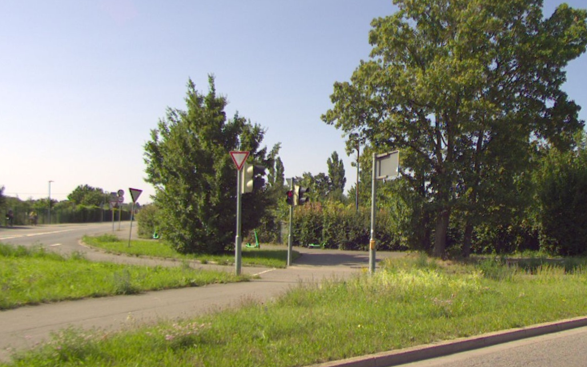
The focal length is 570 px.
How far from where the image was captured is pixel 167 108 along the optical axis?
2710 centimetres

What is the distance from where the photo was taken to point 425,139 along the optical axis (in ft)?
80.4

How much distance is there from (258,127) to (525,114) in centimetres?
1367

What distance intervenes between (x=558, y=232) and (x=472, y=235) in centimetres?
415

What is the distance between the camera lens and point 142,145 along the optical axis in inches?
1001

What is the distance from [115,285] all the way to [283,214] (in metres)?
26.9

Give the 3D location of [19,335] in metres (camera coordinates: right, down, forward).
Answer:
(-3.53, 1.90, 7.51)

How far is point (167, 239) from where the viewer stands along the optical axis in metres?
25.7

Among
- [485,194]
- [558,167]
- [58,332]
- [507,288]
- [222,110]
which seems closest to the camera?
[58,332]

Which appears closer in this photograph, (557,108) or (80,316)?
(80,316)

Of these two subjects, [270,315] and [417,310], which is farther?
[417,310]

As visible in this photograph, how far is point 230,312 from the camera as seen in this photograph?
844 cm

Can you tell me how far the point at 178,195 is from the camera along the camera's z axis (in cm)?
2566

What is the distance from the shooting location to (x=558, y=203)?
89.5 ft

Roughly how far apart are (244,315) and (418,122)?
1762 cm

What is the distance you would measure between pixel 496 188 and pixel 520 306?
13.2 m

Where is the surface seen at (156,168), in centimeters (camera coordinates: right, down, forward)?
(-612, -59, 2618)

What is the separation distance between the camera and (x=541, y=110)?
1021 inches

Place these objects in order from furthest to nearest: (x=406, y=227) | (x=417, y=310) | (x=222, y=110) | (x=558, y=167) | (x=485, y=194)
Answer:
(x=558, y=167), (x=222, y=110), (x=406, y=227), (x=485, y=194), (x=417, y=310)

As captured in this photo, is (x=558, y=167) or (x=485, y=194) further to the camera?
(x=558, y=167)

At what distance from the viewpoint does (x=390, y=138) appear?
24876mm

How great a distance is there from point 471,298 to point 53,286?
27.4 ft

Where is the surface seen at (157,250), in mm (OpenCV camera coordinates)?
(-6378, 3042, 27236)
